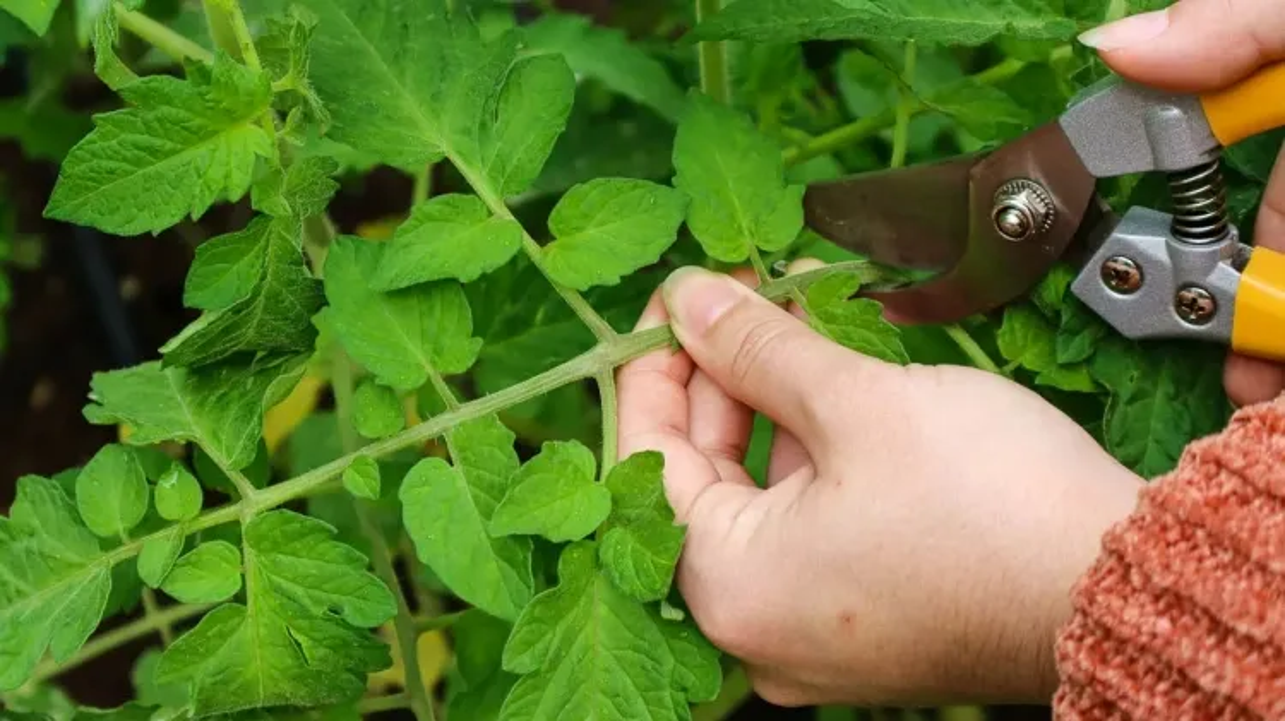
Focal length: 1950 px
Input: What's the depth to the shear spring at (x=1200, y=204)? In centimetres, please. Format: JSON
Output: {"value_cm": 40.4}
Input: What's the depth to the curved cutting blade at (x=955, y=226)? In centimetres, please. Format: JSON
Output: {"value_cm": 43.0}
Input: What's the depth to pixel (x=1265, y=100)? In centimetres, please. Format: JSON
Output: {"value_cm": 38.9}
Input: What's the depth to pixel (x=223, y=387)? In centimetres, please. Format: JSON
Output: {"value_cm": 42.7}
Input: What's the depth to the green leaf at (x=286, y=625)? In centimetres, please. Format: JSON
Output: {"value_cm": 41.1}
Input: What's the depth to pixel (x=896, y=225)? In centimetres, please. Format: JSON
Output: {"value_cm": 43.6}
